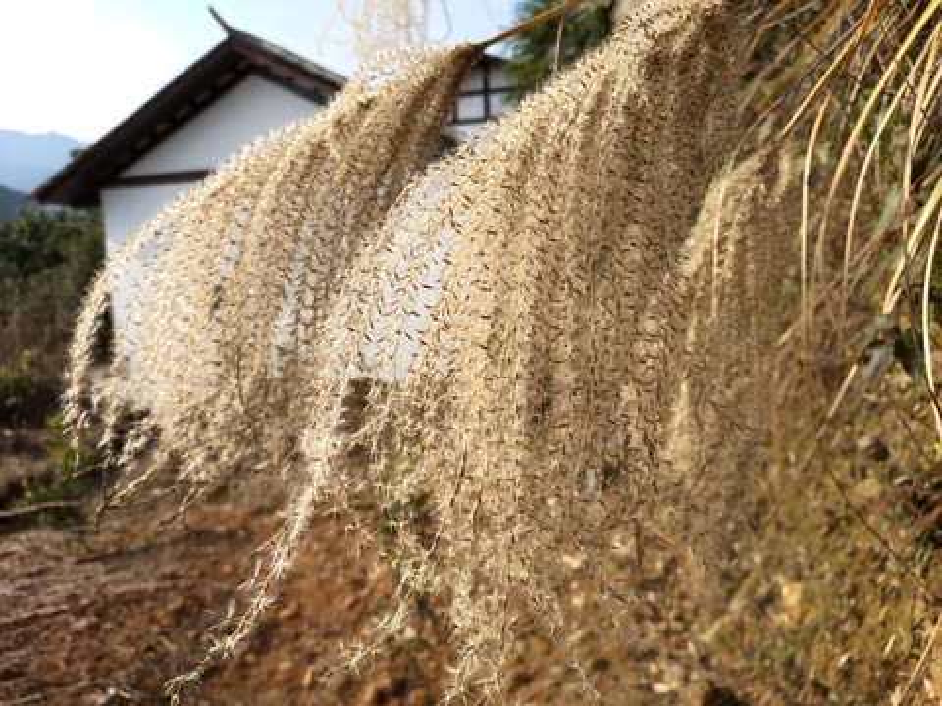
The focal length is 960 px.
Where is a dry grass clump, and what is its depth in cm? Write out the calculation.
Pixel: (254, 277)
Edges: (108, 501), (426, 50)
Apparent size = sqrt((426 - 108)^2 + (501 - 50)^2) = 552 px
Actual size: about 30.0 cm
Depth = focal length * actual size / apparent size = 960 * 30.0 / 552 = 52.2 cm
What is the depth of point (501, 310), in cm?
47.0
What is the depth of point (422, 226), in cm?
47.4
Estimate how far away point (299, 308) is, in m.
0.52
